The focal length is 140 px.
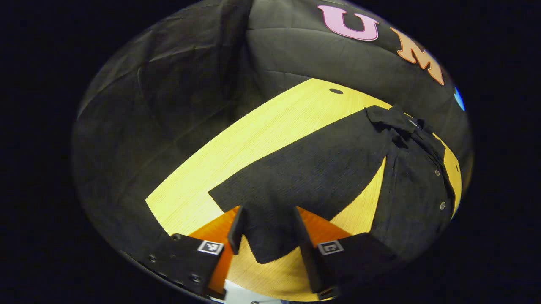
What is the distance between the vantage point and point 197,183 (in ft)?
0.475

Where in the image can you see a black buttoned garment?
(416,185)

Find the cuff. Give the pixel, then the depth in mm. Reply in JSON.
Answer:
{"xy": [271, 246], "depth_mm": 102}

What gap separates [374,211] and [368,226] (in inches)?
0.97

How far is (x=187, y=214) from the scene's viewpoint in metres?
0.115

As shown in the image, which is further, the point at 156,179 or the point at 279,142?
the point at 156,179

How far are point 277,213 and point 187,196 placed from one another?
10.7 centimetres

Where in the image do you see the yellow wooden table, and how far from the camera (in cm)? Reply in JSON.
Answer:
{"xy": [253, 135], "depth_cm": 21.0}

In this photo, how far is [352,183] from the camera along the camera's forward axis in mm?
147

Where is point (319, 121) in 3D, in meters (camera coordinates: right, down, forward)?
(0.097, -0.071, 0.240)

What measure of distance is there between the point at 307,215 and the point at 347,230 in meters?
0.061

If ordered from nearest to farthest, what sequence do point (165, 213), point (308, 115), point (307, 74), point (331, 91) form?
point (165, 213) < point (308, 115) < point (331, 91) < point (307, 74)

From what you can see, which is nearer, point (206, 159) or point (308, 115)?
point (206, 159)

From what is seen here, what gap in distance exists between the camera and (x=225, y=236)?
0.243ft

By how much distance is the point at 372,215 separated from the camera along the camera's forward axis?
0.112 metres

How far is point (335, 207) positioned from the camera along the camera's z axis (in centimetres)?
12.8

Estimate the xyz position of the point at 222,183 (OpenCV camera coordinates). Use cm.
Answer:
(-5.6, 4.1, 14.8)

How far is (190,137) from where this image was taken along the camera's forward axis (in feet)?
1.599

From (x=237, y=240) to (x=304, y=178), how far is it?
108 mm

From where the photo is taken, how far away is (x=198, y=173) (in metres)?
0.155
